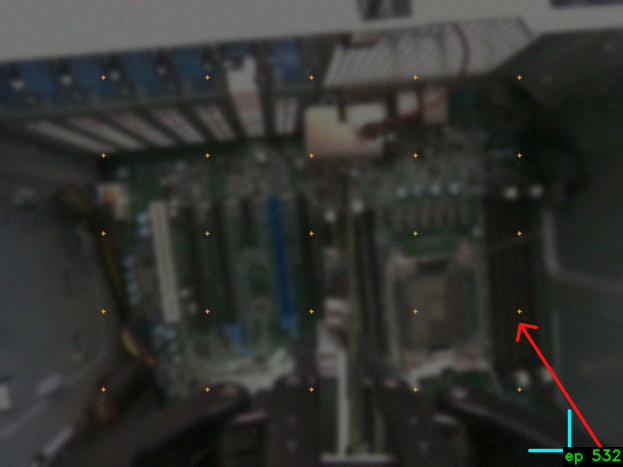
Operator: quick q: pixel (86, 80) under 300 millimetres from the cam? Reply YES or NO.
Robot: YES
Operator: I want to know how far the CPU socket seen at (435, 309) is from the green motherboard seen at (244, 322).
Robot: approximately 146 millimetres
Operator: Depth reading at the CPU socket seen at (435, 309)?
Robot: approximately 296 millimetres
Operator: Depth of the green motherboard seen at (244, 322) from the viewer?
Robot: approximately 286 millimetres
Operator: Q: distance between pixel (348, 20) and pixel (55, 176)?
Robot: approximately 185 millimetres
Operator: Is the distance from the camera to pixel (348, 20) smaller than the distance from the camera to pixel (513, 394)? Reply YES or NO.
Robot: YES
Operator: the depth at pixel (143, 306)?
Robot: approximately 279 millimetres
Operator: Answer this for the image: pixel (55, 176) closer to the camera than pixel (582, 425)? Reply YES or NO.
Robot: YES
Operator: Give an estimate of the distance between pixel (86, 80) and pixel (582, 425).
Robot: approximately 381 millimetres
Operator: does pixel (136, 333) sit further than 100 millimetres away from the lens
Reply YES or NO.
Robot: YES
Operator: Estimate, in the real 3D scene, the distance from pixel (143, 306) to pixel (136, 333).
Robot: approximately 25 millimetres
